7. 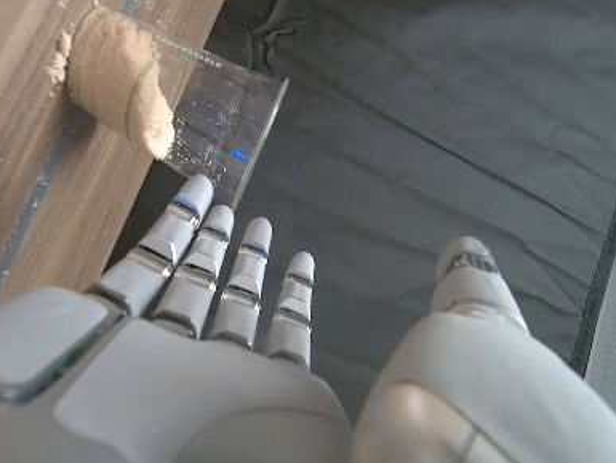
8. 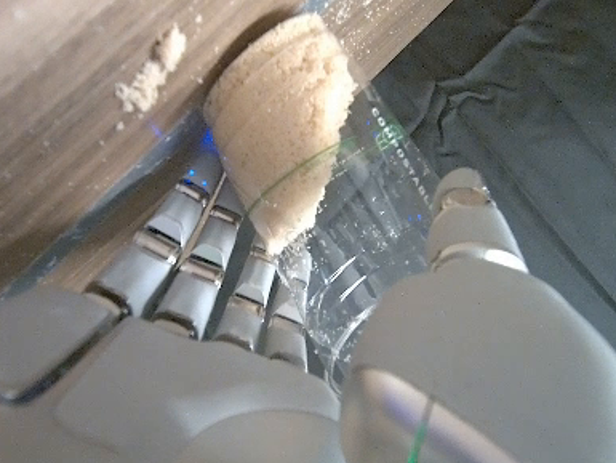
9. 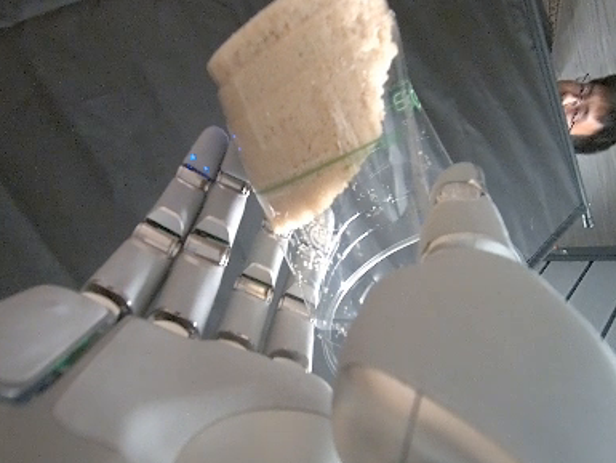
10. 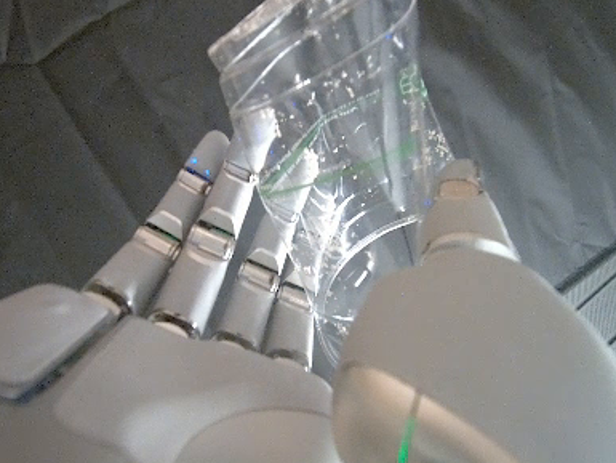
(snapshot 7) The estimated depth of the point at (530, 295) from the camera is 27.4 inches.
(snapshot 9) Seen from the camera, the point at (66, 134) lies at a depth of 16.5 inches.
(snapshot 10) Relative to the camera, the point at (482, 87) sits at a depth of 28.0 inches.
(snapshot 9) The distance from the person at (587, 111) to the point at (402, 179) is 56.0 inches.
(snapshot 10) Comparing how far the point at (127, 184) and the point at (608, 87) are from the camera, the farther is the point at (608, 87).
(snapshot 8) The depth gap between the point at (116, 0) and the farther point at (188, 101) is 2.3 inches.
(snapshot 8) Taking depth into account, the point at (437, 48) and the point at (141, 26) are 18.3 inches apart.
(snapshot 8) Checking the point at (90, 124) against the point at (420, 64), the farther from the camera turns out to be the point at (420, 64).
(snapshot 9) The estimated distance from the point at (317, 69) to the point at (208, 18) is 20.2 inches.
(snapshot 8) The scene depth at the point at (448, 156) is 18.6 inches.
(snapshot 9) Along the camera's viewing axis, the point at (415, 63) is 30.3 inches out.
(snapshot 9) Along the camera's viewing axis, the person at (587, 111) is 48.0 inches out.
